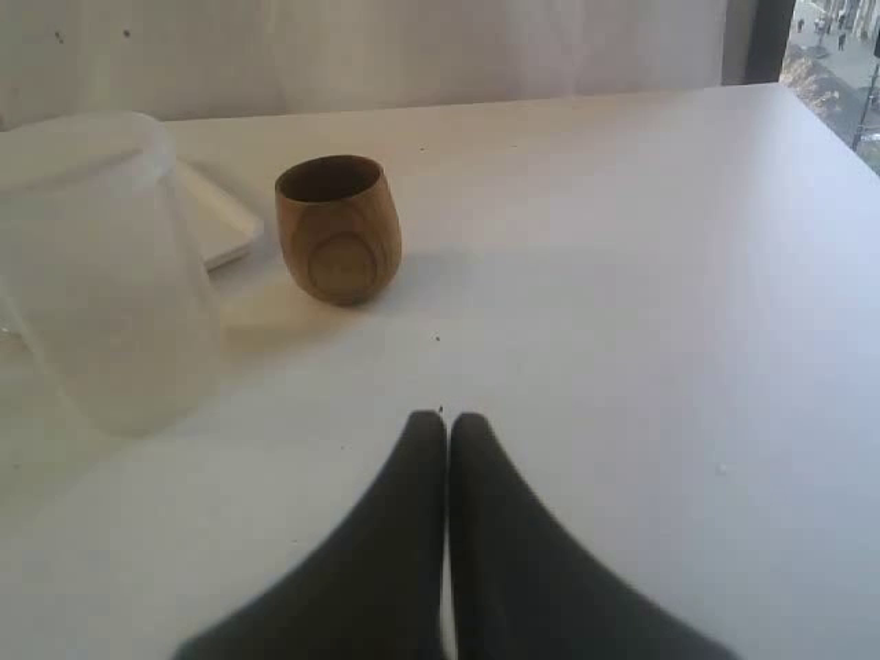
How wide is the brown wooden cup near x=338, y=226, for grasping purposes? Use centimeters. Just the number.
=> 7.9
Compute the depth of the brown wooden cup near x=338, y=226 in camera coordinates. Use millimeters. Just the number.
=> 420
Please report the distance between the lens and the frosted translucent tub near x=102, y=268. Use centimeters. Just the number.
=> 31.7
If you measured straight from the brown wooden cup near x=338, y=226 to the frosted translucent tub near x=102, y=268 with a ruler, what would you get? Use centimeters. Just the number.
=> 14.3
